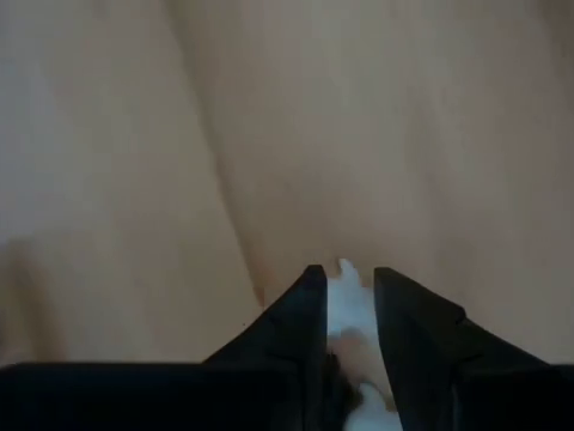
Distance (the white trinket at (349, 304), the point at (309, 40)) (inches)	3.7
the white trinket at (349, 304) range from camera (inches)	5.3
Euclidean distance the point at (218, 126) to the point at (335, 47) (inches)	1.9
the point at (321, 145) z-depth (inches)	5.3
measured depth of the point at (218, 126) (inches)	5.4
